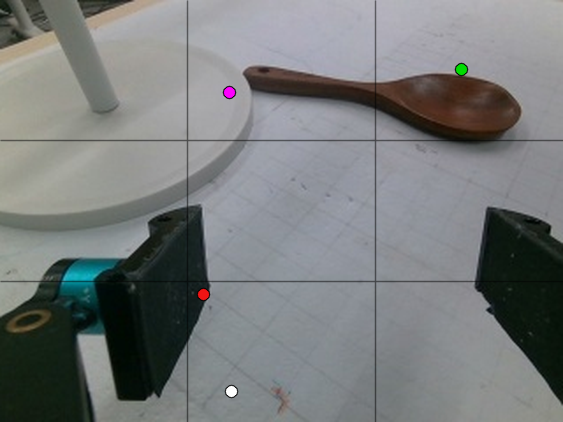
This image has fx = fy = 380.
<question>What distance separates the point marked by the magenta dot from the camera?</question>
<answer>29.2 centimetres</answer>
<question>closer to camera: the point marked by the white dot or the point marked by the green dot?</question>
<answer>the point marked by the white dot</answer>
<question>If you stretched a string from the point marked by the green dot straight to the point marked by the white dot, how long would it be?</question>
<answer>32.8 centimetres</answer>
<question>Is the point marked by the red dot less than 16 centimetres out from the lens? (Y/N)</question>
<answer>Y</answer>
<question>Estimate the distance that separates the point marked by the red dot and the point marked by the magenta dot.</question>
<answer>21.8 centimetres</answer>
